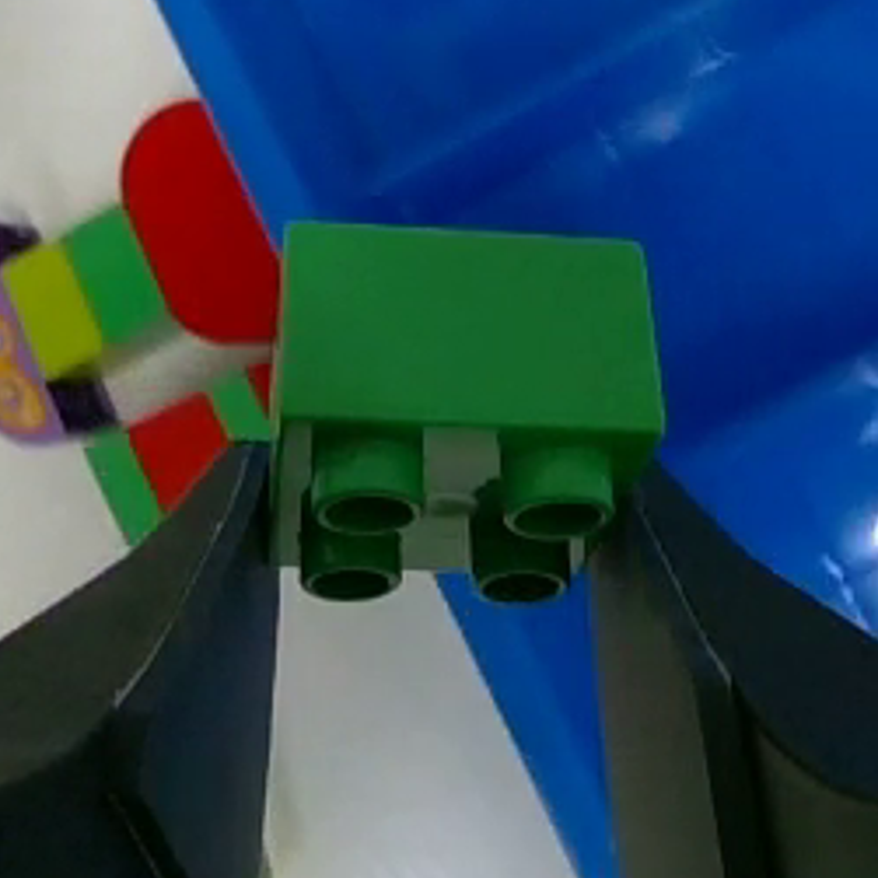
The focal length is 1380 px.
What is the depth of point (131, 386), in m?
0.37
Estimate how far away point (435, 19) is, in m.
0.35
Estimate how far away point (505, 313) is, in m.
0.12
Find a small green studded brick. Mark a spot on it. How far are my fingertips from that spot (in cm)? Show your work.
Where the fingertips would meet: at (436, 469), depth ≈ 14.9 cm
Small green studded brick: at (463, 376), depth ≈ 11.7 cm
Ahead = object depth - fingertip depth = 11.7 - 14.9 = -3.2 cm
Right of the fingertips ≈ 0.3 cm
Down from the fingertips ≈ -1.2 cm
Straight-line distance = sqrt(ahead^2 + right^2 + down^2) = sqrt((-3.2)^2 + 0.3^2 + (-1.2)^2) = 3.4 cm
